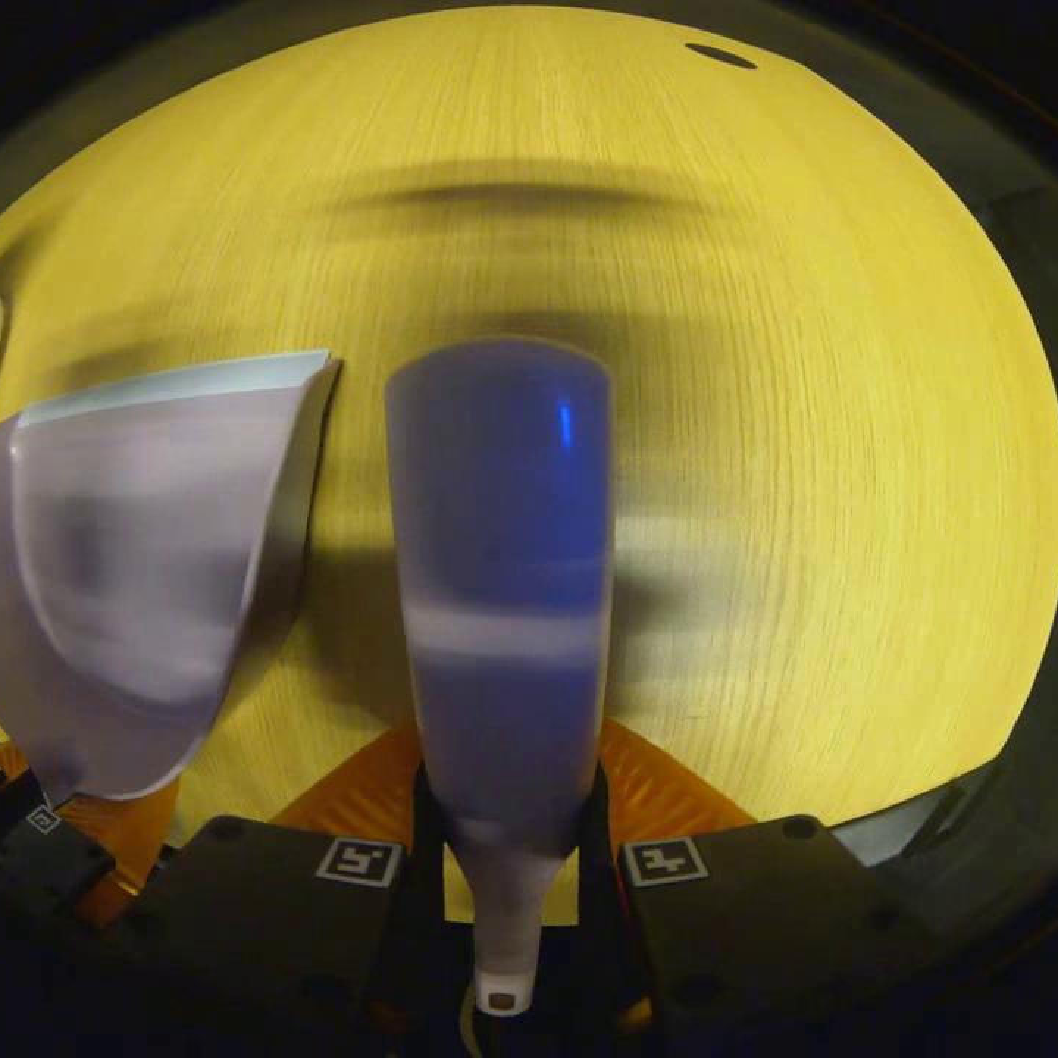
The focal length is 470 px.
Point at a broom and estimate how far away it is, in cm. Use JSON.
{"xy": [500, 588], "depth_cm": 7.2}
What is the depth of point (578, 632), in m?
0.08
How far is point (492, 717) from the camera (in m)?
0.08
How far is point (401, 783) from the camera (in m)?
0.10
